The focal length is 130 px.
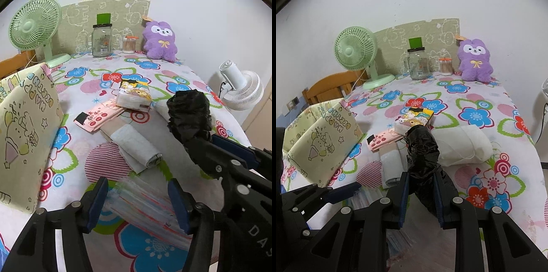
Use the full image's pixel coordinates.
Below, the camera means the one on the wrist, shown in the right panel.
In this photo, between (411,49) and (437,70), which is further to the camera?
(437,70)

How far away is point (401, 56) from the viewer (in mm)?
582

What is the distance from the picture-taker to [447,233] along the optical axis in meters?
0.109

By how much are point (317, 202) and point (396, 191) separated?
4.11 inches

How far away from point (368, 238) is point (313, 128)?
0.616ft

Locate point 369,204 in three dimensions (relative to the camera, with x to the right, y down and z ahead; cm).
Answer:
(-6.1, 9.3, 15.4)

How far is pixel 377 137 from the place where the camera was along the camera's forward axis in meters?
0.239

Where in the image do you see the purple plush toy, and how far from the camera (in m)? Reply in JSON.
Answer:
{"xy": [475, 60], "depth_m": 0.379}

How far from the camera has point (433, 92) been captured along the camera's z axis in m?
0.384

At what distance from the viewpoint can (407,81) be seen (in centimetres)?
51.4

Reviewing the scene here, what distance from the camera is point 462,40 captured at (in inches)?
16.19

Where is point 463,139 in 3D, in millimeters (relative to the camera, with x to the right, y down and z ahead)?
(73, 5, 174)

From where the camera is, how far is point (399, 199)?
7.9 cm

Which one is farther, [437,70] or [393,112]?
[437,70]

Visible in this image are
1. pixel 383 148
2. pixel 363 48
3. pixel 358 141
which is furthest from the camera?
pixel 363 48

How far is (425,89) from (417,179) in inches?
13.98

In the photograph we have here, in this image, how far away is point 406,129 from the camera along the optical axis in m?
0.216

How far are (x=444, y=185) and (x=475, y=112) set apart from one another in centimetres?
22.9
